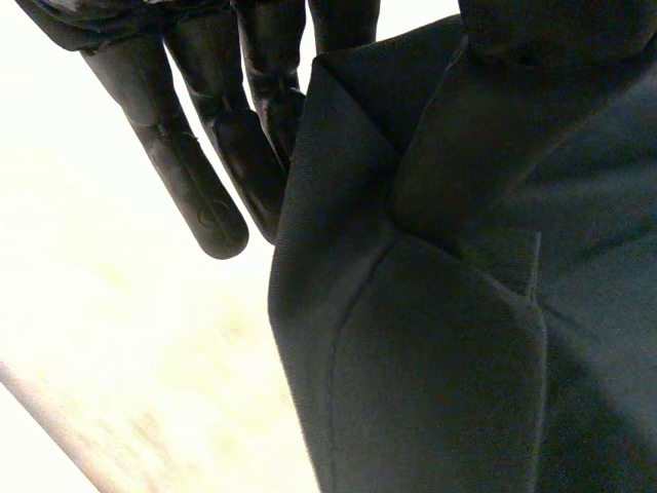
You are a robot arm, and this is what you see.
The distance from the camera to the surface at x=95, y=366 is 63.7 cm.
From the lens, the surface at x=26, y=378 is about 62.3 cm away.
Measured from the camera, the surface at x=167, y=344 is 65.2 cm away.
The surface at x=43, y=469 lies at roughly 60.4 cm from the camera.
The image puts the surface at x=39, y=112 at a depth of 65.4 cm.
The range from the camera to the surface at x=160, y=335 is 65.2 cm.
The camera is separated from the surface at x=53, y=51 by 65.9 cm.
